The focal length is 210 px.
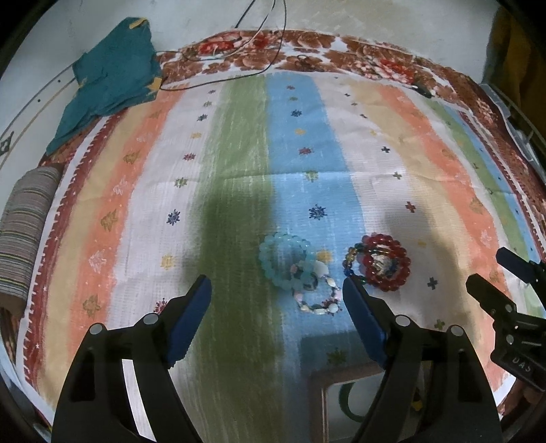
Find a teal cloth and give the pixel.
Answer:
(113,78)

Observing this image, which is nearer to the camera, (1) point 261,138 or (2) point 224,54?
(1) point 261,138

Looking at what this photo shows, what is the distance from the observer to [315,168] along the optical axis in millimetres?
297

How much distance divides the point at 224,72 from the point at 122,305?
0.628m

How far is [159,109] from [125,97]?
20.2cm

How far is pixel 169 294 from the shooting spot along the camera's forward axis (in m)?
0.205

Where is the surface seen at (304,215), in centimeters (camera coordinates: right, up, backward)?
(3.5, 1.2, -26.2)

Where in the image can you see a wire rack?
[519,114]

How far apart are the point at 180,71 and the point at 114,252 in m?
0.621

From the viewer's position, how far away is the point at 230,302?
0.672 feet

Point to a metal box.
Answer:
(316, 392)

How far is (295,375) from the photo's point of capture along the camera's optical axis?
0.168 meters

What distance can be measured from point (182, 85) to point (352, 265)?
2.020 ft

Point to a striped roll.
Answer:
[24, 239]

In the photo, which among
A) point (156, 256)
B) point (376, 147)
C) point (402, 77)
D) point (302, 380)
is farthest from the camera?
point (402, 77)

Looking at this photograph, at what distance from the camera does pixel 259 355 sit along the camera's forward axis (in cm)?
17.7

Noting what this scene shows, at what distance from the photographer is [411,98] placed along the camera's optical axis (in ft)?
1.481

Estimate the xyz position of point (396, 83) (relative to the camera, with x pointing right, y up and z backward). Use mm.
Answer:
(401, 476, -499)

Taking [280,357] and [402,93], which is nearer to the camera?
[280,357]

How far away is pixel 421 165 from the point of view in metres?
0.306

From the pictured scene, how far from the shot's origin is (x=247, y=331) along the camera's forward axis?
19.0cm
